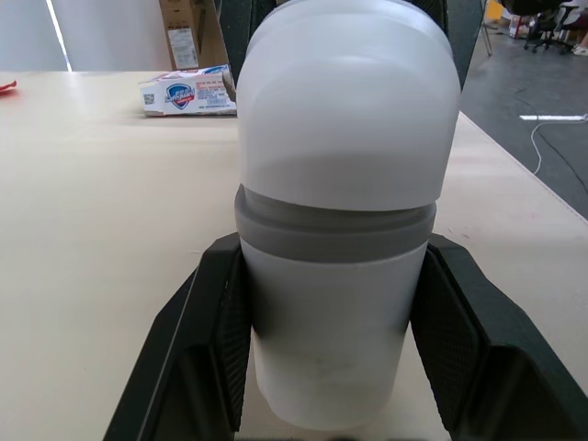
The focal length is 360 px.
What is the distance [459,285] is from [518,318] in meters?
0.011

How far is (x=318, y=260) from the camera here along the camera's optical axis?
6.7cm

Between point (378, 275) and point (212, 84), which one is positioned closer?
point (378, 275)

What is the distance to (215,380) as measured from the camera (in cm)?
6.3

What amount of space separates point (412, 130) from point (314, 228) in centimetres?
2.4

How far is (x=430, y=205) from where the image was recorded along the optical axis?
70 mm

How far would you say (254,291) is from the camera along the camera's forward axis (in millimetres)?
79

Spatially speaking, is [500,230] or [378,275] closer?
[378,275]

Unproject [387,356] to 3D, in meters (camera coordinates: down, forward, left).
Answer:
(0.032, 0.084, -0.021)

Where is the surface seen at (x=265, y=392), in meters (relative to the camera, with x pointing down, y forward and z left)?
(0.045, 0.093, 0.008)

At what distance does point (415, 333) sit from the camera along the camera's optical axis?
0.281 feet

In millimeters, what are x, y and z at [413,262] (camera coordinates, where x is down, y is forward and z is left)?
(9, 73, -24)

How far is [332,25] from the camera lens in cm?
6.2

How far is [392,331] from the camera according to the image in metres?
0.080

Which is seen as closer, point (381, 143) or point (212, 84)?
point (381, 143)

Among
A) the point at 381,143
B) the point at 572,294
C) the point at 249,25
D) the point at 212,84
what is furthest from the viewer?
the point at 212,84

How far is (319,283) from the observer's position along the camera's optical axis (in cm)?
6.9

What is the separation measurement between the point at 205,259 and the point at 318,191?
0.099 ft

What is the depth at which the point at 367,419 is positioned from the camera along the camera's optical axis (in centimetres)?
9.0

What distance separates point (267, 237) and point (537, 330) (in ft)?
0.163

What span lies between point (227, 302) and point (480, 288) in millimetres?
47

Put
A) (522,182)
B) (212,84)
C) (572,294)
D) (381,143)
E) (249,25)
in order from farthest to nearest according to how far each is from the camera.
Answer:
(212,84)
(522,182)
(572,294)
(249,25)
(381,143)

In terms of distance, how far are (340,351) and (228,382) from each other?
26mm
